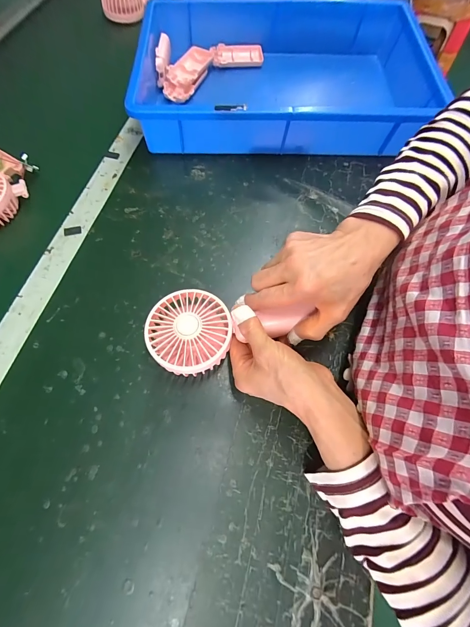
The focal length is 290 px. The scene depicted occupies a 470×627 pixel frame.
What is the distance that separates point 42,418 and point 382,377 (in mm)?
329

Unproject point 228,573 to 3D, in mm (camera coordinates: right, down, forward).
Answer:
(-7, 227, 267)

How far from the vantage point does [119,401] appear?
1.012 ft

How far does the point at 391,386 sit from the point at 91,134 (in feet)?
3.655

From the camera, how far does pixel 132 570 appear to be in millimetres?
263

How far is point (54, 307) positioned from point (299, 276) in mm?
287

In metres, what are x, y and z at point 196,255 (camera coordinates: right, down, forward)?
(-0.053, -0.078, 0.379)

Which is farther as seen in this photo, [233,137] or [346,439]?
[233,137]

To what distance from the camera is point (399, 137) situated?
16.56 inches

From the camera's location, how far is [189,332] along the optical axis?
11.44 inches

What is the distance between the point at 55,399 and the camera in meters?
0.304

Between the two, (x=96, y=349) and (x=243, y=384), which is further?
(x=96, y=349)

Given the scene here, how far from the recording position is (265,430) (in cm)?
31.0

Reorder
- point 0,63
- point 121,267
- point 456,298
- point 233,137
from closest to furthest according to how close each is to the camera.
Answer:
point 456,298 < point 121,267 < point 233,137 < point 0,63

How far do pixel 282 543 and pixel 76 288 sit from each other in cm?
34.6

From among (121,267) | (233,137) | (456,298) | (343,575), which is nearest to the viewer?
(456,298)

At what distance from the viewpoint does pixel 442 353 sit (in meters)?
0.199

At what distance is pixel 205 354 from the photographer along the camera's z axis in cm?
28.7

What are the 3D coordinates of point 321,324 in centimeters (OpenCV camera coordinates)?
(8.0, 0.9, 27.8)

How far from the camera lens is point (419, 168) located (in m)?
0.280

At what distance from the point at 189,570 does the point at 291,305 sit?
0.254 metres

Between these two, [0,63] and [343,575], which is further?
[0,63]

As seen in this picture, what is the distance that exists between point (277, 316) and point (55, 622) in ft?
1.062
